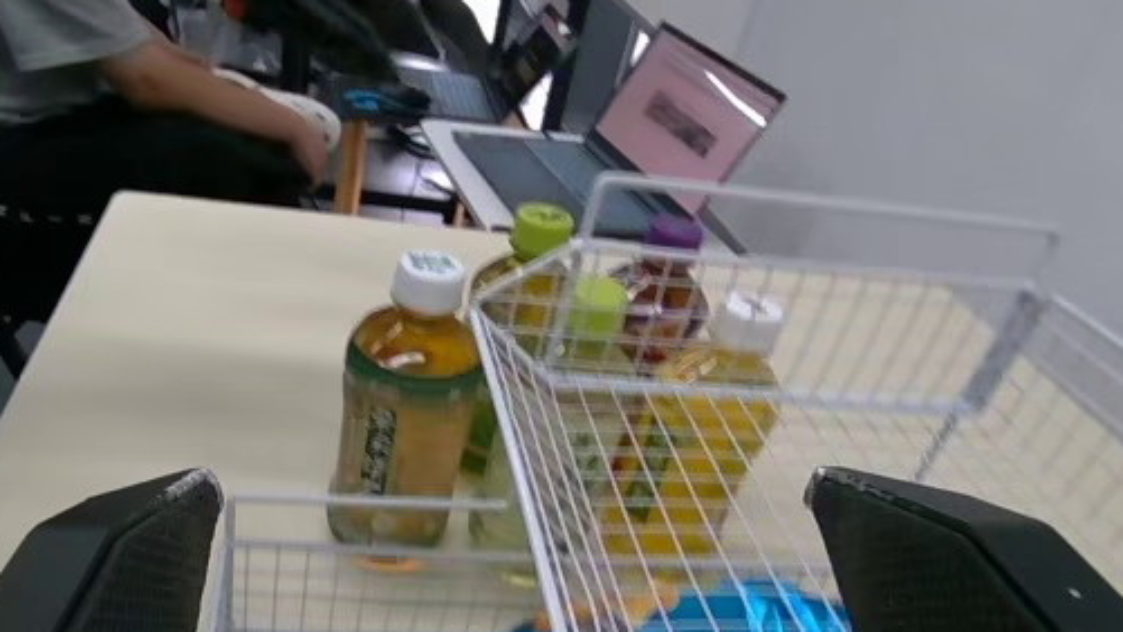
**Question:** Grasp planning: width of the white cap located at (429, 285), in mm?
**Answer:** I'd estimate 29 mm.

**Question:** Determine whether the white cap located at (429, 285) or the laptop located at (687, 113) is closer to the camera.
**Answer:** The white cap sits closer.

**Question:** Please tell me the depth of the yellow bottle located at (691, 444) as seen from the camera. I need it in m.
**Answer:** 0.384 m from the camera.

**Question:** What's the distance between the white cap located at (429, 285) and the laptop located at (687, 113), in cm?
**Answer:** 91.0 cm or so.

